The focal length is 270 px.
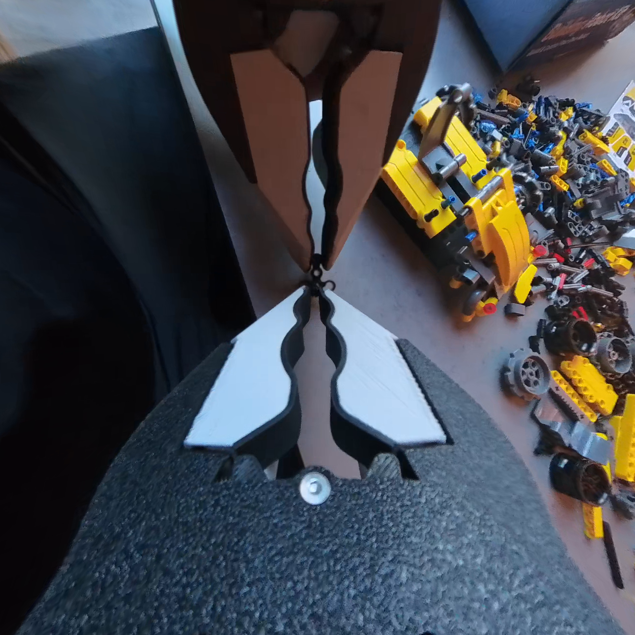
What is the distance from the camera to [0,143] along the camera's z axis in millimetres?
211

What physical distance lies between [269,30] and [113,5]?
4.307 ft

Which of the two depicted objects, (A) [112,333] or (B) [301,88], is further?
(A) [112,333]

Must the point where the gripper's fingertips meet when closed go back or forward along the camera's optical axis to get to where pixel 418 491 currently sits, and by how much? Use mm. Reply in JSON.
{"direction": "back", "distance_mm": 102}

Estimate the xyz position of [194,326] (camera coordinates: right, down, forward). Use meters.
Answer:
(-0.114, 0.008, 0.247)

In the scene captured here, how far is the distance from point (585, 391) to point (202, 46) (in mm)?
322

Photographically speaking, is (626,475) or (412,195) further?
(626,475)

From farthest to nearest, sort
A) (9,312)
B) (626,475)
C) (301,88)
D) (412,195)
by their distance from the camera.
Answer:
1. (626,475)
2. (412,195)
3. (9,312)
4. (301,88)

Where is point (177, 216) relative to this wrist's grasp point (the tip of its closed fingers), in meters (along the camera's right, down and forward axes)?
(-0.131, -0.080, 0.097)

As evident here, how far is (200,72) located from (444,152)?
0.513 ft

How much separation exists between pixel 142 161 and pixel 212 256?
99 mm

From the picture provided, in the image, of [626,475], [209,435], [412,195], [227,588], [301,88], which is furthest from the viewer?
[626,475]

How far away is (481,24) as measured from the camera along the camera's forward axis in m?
0.245

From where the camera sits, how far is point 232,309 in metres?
0.264

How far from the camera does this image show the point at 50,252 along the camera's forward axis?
6.63 inches

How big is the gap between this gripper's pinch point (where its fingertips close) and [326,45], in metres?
0.106

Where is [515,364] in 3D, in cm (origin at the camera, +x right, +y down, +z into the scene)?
(15.0, 3.5, 20.1)

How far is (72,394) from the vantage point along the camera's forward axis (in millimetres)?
152

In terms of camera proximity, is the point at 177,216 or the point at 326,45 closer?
the point at 326,45

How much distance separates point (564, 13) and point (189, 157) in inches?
13.05

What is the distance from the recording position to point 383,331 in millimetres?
102

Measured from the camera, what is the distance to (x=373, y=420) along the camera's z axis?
69 millimetres

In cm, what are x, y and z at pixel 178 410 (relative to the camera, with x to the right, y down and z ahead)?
(-3.7, 2.5, 7.1)

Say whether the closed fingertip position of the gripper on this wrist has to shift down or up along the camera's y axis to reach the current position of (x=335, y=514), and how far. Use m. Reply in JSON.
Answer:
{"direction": "down", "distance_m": 0.050}

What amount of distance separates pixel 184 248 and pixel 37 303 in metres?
0.125

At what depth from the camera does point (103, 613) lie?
0.123 ft

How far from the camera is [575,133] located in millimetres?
269
